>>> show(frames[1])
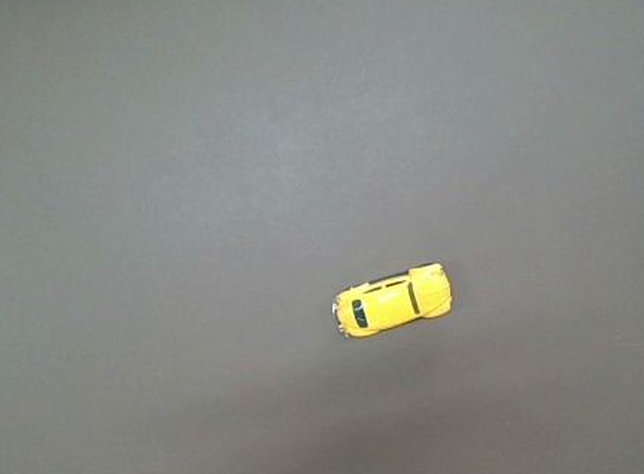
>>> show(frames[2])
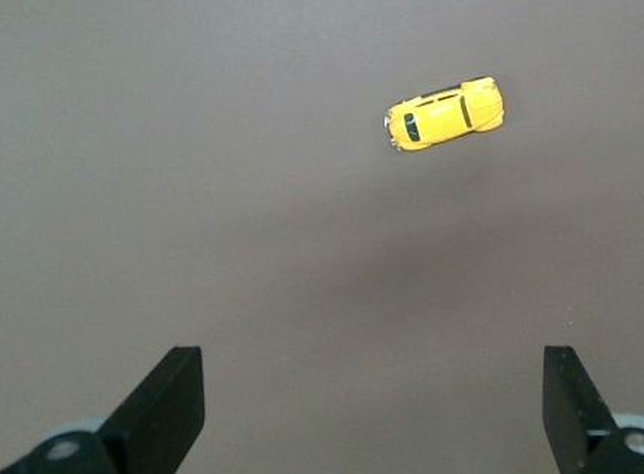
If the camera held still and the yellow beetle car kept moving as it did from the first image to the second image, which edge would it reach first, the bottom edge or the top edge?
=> the top edge
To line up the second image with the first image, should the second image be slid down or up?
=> down
